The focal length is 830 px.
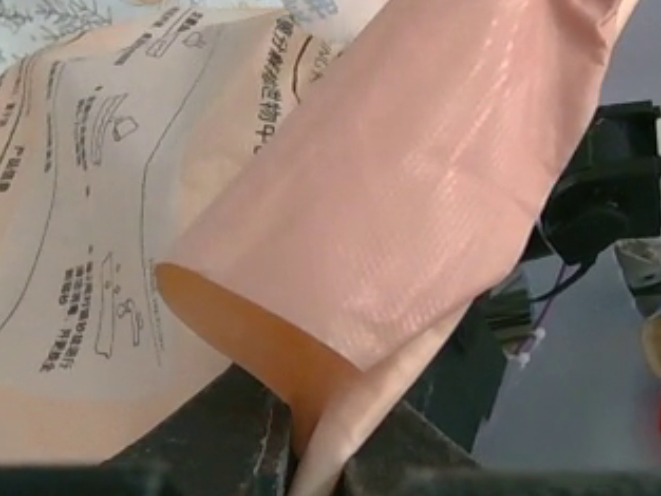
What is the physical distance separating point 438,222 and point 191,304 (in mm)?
30

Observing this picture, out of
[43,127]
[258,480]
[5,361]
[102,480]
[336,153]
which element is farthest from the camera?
[43,127]

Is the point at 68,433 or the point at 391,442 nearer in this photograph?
the point at 391,442

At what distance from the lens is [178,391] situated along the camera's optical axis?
171 millimetres

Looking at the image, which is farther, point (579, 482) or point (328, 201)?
point (328, 201)

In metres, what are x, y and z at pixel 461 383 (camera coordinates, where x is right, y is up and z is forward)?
(0.087, -0.089, 0.554)

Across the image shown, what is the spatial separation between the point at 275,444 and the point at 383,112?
39 millimetres

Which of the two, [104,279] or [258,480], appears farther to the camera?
[104,279]

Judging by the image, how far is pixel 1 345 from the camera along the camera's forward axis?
0.210 metres

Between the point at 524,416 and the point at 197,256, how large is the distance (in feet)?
1.834

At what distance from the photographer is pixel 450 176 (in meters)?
0.096

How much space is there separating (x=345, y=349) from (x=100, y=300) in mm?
125

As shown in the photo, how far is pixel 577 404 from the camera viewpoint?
69.8 centimetres

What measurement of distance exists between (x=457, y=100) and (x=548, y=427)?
23.12 inches

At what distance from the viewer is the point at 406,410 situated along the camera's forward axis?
3.82 inches

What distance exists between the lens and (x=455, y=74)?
9.8cm

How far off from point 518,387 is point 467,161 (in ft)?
1.808

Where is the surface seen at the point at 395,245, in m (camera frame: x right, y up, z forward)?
(0.007, 0.000, 0.092)

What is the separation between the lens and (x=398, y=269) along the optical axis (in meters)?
0.092

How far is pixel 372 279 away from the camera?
9.1 cm

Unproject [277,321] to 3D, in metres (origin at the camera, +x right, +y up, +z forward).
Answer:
(-0.006, -0.008, 0.091)

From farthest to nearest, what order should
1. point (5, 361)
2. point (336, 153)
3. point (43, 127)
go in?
point (43, 127)
point (5, 361)
point (336, 153)

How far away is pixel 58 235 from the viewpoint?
0.734 ft
